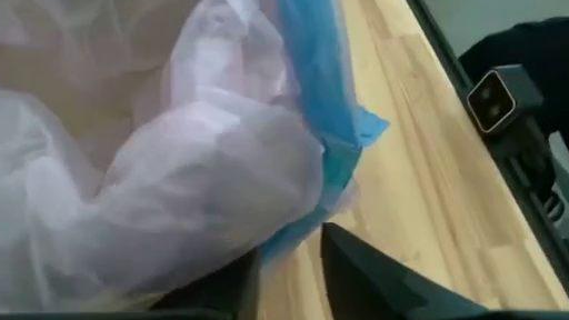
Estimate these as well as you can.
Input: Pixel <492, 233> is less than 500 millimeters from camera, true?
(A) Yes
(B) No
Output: (A)
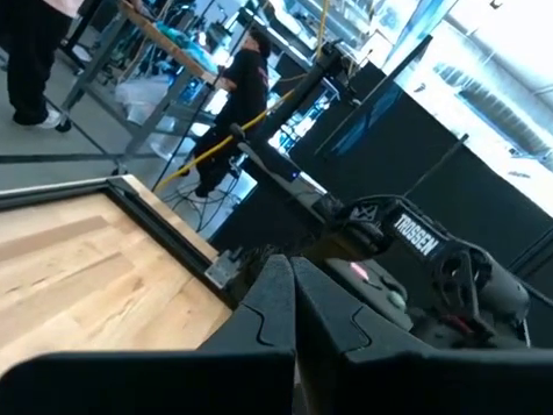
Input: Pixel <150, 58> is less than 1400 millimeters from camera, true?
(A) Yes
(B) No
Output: (B)
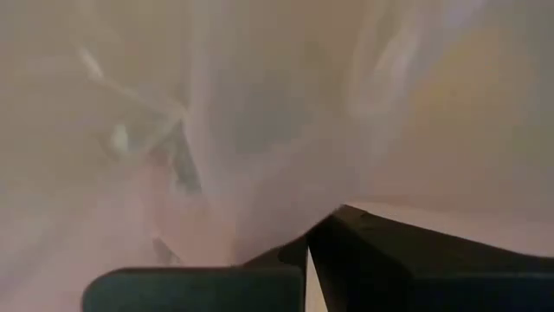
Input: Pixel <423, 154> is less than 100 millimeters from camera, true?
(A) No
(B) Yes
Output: (A)
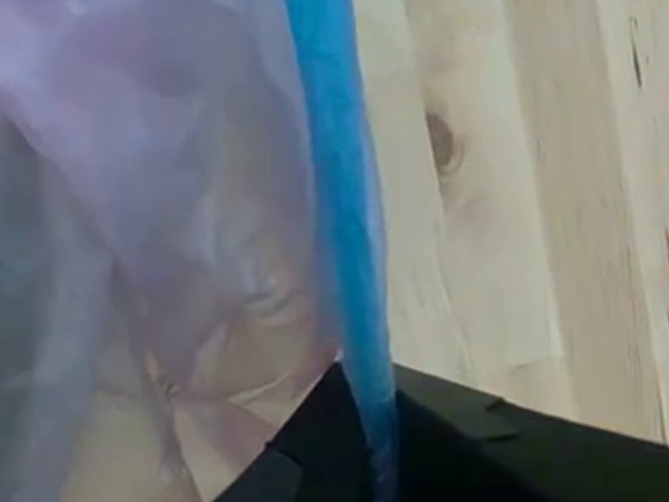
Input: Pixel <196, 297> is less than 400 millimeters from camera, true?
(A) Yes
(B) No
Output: (A)
